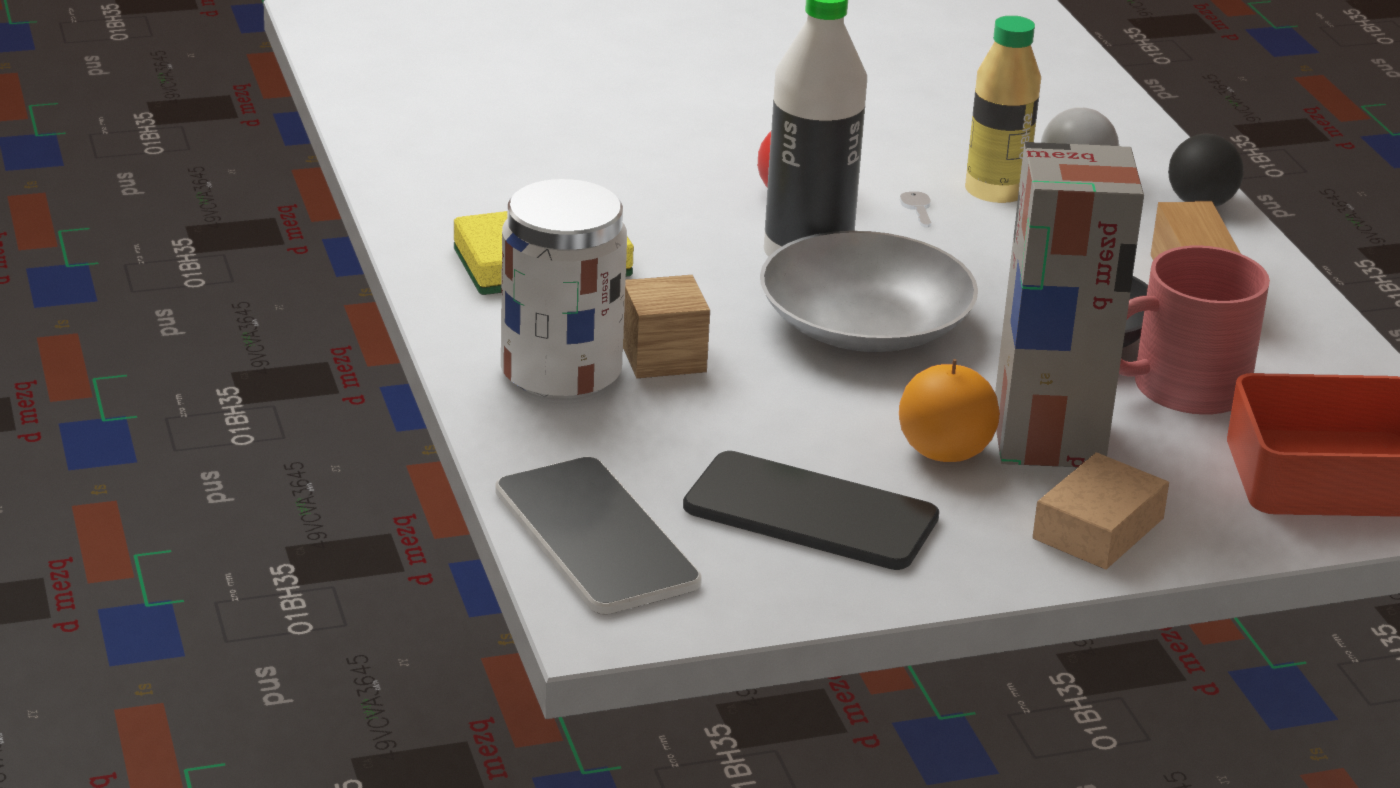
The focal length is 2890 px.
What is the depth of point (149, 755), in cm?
284.9
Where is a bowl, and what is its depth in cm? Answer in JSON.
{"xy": [868, 289], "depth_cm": 207.2}
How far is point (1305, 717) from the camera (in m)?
2.99
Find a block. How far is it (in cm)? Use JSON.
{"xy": [666, 326], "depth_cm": 194.4}
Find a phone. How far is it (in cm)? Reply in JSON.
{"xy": [597, 535], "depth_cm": 178.3}
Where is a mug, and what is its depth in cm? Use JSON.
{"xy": [1198, 328], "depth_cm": 192.2}
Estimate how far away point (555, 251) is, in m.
1.87
